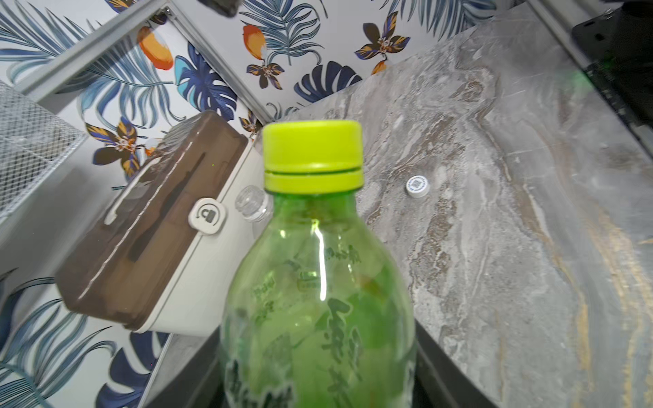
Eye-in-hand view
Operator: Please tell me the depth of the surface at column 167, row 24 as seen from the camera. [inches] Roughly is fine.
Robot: 25 inches.
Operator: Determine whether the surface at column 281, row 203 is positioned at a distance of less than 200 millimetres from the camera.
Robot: yes
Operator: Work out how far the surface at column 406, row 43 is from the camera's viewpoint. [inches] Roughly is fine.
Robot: The depth is 23 inches.
